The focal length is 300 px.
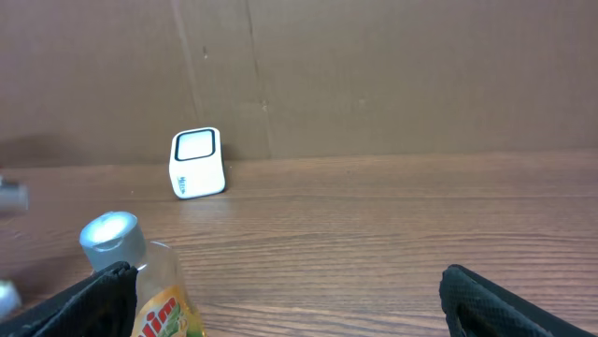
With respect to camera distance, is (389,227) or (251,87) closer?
(389,227)

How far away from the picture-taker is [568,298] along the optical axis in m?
0.28

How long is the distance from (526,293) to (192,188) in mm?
474

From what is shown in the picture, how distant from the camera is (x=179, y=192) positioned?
1.719ft

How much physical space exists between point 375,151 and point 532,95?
0.29 meters

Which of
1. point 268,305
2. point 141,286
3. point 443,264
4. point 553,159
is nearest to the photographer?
point 141,286

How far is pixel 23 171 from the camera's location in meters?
0.74

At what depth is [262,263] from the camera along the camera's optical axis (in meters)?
0.37

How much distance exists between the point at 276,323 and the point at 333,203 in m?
0.22

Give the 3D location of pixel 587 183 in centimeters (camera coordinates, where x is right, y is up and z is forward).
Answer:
(43.9, -2.4, 45.3)

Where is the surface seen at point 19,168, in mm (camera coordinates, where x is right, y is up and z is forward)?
(-712, -4, 771)

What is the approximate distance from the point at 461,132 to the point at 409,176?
5.96 inches

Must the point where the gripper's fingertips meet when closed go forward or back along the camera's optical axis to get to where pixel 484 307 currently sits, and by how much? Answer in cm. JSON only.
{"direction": "back", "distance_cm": 2.1}

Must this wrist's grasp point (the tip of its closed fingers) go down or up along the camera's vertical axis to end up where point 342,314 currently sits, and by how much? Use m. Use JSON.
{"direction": "down", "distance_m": 0.108}

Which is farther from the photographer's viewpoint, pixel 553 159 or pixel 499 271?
pixel 553 159

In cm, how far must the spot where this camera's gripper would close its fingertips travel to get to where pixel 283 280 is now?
26.3

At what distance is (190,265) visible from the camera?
1.244 ft

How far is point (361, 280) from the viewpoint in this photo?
12.96 inches

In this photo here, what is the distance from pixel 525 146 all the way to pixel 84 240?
2.252 feet

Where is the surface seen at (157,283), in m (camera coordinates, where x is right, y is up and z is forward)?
(-0.094, -0.078, 0.203)

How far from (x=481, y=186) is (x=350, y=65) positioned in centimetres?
30.1

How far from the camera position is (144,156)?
71.5cm

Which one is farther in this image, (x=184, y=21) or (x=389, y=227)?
(x=184, y=21)

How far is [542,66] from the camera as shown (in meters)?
0.51

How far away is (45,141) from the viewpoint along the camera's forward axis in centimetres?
74.3

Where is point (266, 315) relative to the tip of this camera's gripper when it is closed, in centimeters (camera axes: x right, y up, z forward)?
(-2.9, -11.3, 20.6)

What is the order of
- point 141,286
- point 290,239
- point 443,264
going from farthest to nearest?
point 290,239
point 443,264
point 141,286
